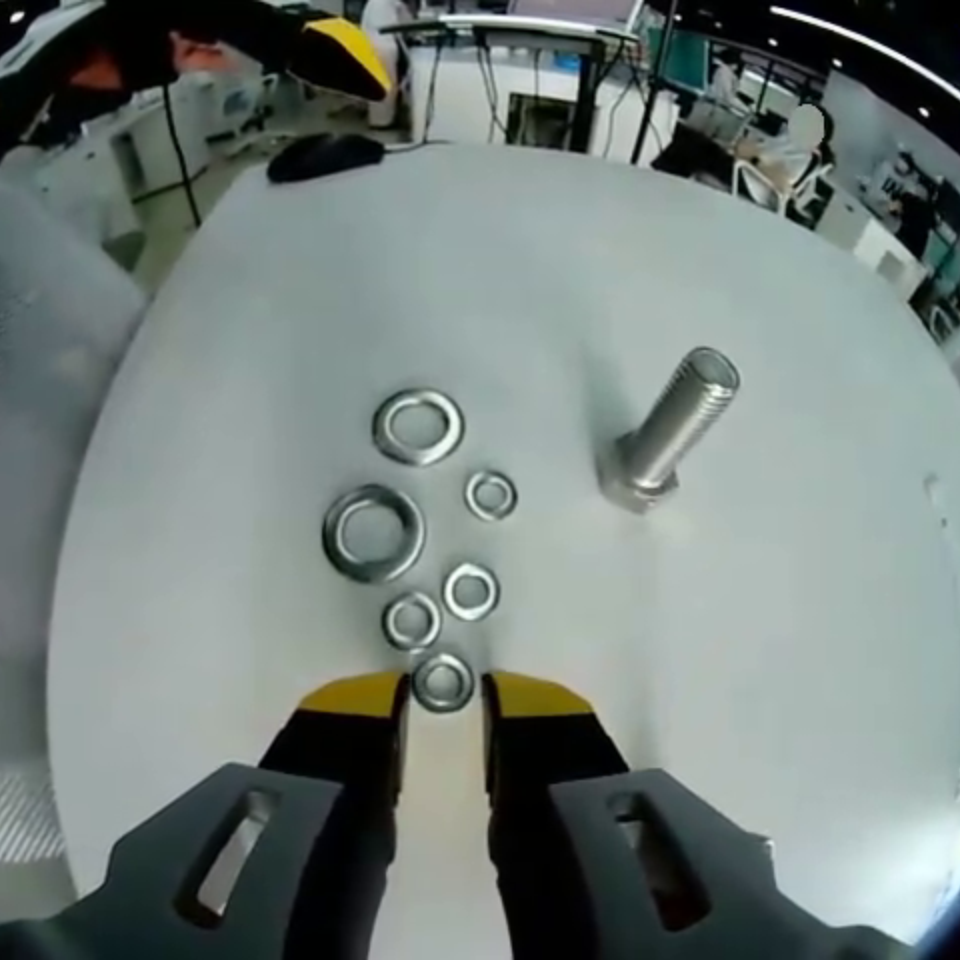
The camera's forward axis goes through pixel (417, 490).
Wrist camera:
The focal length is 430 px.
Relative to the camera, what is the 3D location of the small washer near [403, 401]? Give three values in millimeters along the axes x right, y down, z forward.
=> (-11, -36, 170)
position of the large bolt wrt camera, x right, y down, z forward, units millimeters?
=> (73, -8, 135)
